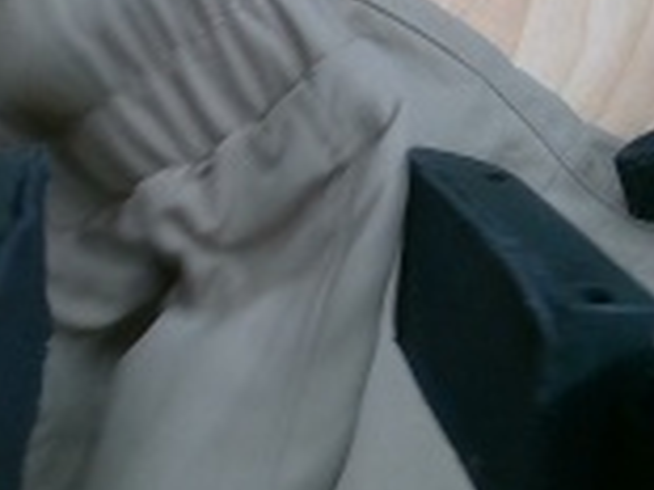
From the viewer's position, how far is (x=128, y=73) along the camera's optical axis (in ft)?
0.57

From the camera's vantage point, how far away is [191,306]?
177 millimetres

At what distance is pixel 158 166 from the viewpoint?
0.18m

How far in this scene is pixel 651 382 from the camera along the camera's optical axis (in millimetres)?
78

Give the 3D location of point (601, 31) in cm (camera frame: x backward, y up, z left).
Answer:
(-26.2, 5.8, -7.2)

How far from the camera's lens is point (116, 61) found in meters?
0.17

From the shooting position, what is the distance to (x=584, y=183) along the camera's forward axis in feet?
0.74

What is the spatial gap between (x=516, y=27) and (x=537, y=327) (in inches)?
7.43

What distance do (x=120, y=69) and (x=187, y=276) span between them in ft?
0.14

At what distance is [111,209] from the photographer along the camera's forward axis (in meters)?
0.18

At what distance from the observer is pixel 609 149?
0.773ft

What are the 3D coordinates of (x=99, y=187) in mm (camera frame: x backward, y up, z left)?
(-180, 11, 46)

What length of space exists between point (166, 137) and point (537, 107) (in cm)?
9.2

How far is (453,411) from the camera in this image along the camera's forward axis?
0.10 m

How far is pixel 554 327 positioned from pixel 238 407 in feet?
0.34

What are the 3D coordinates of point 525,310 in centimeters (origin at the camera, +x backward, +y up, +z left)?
(-8.1, -0.5, -1.6)
